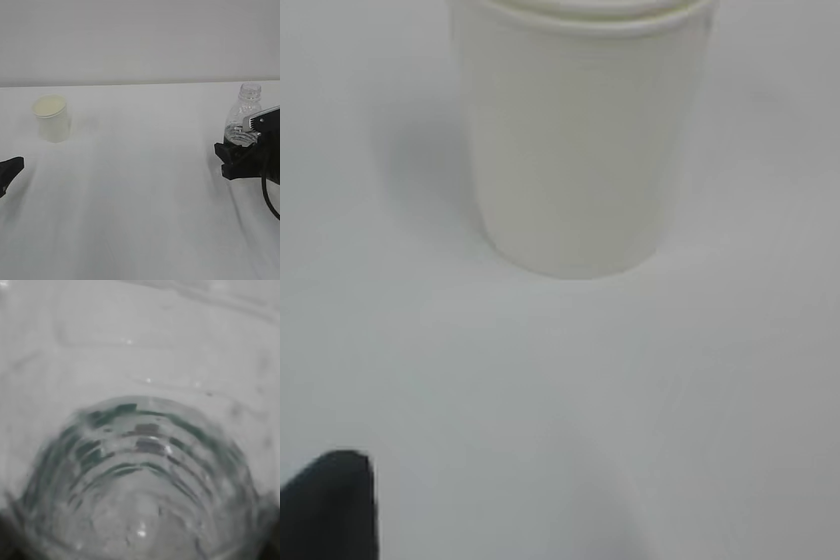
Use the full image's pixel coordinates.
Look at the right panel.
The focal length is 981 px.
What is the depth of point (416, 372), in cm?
23.1
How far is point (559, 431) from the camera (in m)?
0.221
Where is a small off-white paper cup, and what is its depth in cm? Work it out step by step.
Location: (583, 67)
Edges: (462, 84), (708, 38)
Span in pixels = sqrt((708 - 462)**2 + (84 - 38)**2) = 250 px
Physical span ~ 5.7 cm
Distance from the camera = focal length * physical span / span in pixels = 981 * 5.7 / 250 = 22.4 cm
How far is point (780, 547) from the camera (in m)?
0.203
